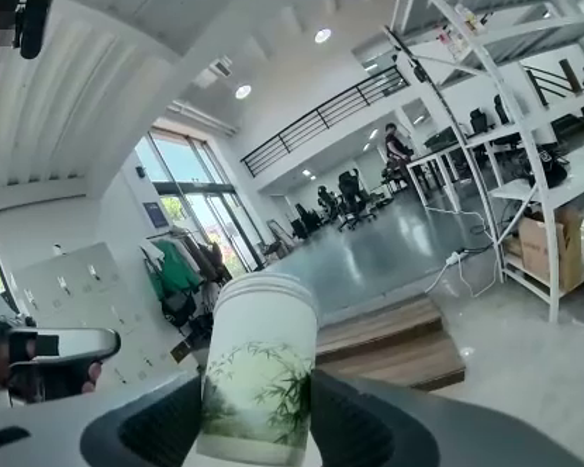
How far away from the viewer does pixel 327,151 sit, in meters? Return JSON.
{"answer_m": 7.71}
Can you tell how far pixel 334,362 is from the camera, in meters? Return JSON.
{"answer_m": 1.38}
dist pixel 421,294 to pixel 327,151, in meters? Return JSON.
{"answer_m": 7.09}
